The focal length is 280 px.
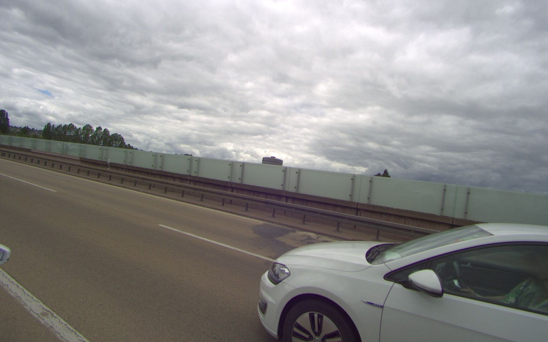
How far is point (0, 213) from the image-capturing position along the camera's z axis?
6167mm

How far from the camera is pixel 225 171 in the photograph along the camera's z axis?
45.6ft

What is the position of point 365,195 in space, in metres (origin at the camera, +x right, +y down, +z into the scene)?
(3.30, 0.58, 10.33)

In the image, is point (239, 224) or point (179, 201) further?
point (179, 201)

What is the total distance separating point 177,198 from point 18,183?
608 centimetres

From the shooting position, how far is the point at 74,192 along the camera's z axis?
36.0 ft

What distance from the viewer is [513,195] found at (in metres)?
8.11

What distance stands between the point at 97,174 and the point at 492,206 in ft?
73.3

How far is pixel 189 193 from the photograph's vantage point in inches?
593

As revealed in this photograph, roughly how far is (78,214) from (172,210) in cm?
312

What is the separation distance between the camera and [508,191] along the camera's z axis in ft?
26.9

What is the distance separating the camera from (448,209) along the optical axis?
8999 millimetres

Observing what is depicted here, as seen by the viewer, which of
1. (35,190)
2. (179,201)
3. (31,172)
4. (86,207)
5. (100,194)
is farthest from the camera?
(31,172)

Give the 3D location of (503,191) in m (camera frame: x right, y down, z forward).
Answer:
(6.68, 0.35, 8.27)

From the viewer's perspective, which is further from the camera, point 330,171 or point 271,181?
point 271,181

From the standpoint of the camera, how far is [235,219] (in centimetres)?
979

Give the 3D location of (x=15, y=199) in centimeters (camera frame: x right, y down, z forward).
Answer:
(-724, 57, 784)

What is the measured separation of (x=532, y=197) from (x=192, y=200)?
12.2 m

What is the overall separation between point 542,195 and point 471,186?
1.63m

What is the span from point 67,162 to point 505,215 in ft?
89.6

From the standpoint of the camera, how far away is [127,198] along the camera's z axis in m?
11.2

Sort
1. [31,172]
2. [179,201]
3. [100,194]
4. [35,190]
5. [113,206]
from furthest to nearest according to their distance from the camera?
1. [31,172]
2. [179,201]
3. [100,194]
4. [35,190]
5. [113,206]

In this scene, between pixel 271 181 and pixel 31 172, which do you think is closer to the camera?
pixel 271 181
